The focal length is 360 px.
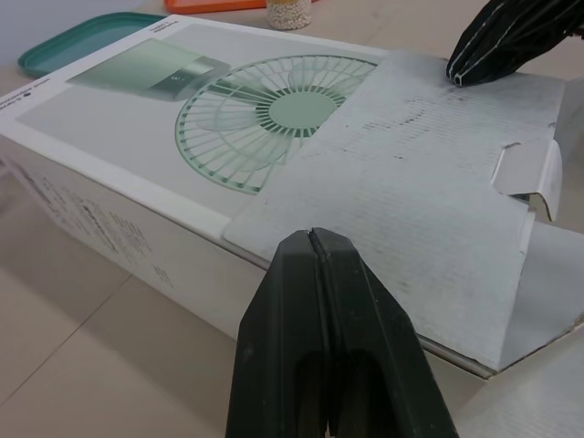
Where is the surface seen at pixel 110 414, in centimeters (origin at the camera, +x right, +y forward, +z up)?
(-8.3, 16.0, -8.8)

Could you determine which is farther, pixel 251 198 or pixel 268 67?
pixel 268 67

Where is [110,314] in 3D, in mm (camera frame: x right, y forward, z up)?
(-100, 194, -52)

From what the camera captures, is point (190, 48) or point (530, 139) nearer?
point (530, 139)

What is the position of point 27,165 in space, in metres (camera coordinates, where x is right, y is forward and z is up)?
(-0.130, 0.172, 0.026)

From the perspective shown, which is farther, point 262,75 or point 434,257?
point 262,75

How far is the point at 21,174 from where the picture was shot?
7.52 inches

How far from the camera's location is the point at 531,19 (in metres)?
0.145

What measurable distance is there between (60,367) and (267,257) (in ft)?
0.483

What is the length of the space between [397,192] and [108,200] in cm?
11.0

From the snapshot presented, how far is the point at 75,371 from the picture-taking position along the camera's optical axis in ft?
0.575

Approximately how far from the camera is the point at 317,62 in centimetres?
18.6

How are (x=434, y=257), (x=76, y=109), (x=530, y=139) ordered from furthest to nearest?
1. (x=76, y=109)
2. (x=530, y=139)
3. (x=434, y=257)

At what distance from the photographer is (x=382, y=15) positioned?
46.3cm

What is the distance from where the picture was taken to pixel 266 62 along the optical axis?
0.624ft

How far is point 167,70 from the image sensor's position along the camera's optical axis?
194 mm

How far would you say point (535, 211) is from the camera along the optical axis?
10.8 centimetres

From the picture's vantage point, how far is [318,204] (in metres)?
0.114

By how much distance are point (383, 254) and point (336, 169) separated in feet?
0.127

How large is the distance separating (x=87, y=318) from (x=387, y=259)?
0.174 metres

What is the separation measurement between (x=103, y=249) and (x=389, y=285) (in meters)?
0.162

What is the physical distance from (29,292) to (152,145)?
5.38 inches

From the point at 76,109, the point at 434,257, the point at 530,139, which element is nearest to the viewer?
the point at 434,257
